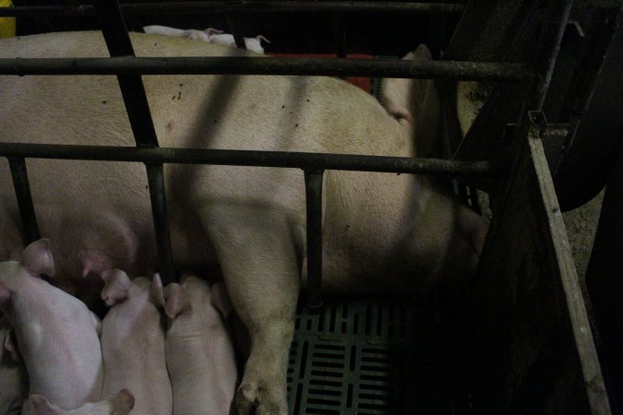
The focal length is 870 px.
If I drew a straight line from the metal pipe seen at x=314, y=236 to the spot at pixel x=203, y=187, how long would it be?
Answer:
0.7 feet.
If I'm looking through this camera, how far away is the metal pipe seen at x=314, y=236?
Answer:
5.0 feet.
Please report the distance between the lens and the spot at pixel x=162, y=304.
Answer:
5.2 feet.
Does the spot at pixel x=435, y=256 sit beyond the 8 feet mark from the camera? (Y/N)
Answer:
N.
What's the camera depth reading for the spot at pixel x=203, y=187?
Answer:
5.2 feet.
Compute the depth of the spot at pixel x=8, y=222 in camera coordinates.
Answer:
5.5 feet.
